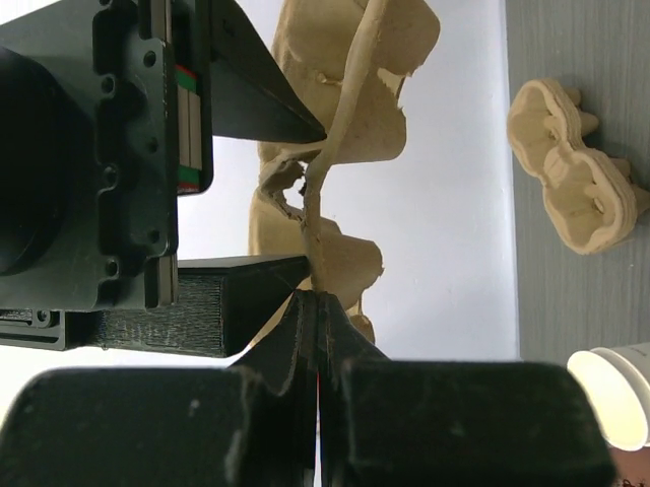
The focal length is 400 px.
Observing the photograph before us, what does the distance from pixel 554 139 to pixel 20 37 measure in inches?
21.58

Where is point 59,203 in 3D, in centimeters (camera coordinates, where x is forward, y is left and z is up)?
(9.1, 6.2, 1.0)

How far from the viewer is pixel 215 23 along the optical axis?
0.110 m

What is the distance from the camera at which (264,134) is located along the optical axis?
160 millimetres

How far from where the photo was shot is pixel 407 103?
2.058 feet

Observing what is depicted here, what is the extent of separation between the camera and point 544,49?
0.511m

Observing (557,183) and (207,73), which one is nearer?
(207,73)

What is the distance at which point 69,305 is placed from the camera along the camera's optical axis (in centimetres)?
9.4

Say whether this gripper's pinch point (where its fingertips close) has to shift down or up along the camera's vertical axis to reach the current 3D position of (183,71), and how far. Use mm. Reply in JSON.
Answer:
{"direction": "up", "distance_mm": 61}

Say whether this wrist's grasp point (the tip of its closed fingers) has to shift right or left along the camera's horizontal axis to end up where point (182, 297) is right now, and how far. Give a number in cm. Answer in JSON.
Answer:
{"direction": "left", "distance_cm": 3.7}

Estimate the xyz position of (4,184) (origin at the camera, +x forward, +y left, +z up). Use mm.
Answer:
(81, 66, 13)

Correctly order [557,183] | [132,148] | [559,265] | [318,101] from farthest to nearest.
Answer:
1. [559,265]
2. [557,183]
3. [318,101]
4. [132,148]

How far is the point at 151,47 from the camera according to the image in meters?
0.092

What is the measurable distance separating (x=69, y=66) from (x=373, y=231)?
2.006 feet

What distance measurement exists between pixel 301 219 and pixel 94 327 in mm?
81

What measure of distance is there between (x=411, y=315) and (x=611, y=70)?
1.569 ft

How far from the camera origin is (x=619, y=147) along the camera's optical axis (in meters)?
0.434

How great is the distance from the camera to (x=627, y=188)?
1.258ft

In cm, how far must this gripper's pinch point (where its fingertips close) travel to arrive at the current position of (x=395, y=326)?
63.2

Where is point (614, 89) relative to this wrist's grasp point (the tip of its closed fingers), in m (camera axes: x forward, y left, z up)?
(0.275, -0.314, 0.186)

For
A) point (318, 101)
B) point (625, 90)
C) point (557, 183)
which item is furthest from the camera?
point (557, 183)

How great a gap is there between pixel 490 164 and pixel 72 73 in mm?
681

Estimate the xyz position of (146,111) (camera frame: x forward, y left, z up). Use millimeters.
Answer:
(90, 41, 31)

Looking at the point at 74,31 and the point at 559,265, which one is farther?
the point at 559,265

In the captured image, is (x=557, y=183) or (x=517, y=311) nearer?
(x=557, y=183)

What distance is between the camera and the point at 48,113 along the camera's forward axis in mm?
91
